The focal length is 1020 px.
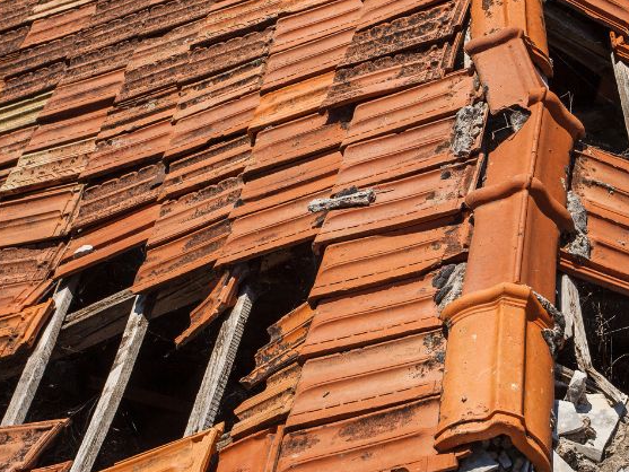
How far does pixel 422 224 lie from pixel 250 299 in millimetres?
991

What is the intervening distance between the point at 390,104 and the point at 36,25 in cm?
378

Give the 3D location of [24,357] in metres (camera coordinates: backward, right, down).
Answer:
(-5.34, -1.43, 0.60)

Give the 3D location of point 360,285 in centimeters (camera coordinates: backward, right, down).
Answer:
(-392, 18, 19)

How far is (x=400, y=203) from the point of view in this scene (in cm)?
409

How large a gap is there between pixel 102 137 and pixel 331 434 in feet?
10.2

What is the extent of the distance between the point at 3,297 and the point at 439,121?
2618mm

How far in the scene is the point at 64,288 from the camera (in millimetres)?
5440

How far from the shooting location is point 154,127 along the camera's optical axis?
580cm

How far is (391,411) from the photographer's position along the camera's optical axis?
11.2ft

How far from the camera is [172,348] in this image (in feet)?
22.6

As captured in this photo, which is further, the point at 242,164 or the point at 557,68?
the point at 557,68

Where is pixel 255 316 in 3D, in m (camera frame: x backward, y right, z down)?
(-6.15, -0.34, 0.48)

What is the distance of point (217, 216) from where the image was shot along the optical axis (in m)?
4.90

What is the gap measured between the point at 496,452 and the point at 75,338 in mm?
2849

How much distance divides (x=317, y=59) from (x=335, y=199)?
1224 mm

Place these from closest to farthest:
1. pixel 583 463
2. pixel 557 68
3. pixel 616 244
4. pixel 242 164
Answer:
pixel 583 463 < pixel 616 244 < pixel 242 164 < pixel 557 68

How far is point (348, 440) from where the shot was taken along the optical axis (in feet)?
11.2

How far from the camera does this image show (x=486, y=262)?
3.58 metres

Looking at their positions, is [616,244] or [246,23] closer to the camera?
[616,244]

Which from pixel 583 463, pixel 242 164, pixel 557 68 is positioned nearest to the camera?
pixel 583 463

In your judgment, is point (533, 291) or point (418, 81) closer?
point (533, 291)

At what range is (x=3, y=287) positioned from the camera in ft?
18.6
